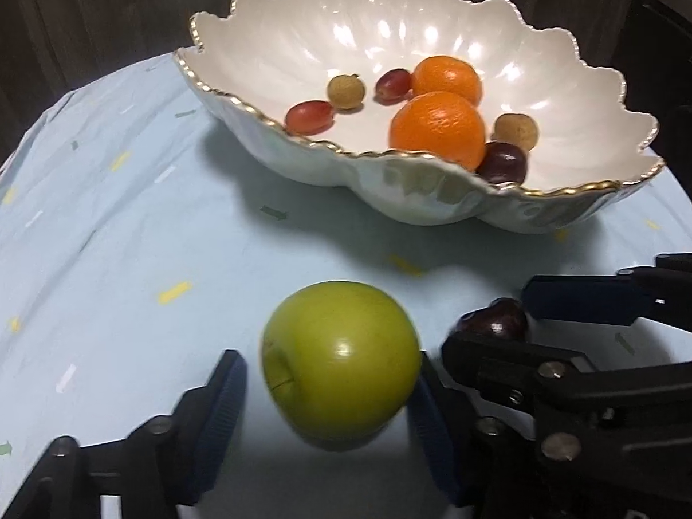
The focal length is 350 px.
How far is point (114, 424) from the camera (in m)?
0.11
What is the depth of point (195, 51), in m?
0.14
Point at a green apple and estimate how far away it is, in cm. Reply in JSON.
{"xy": [339, 346], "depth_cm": 8.6}
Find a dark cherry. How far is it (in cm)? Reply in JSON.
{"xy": [504, 320], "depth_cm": 11.2}
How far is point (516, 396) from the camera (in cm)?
7.8
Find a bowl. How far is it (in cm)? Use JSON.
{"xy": [272, 56], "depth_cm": 21.2}
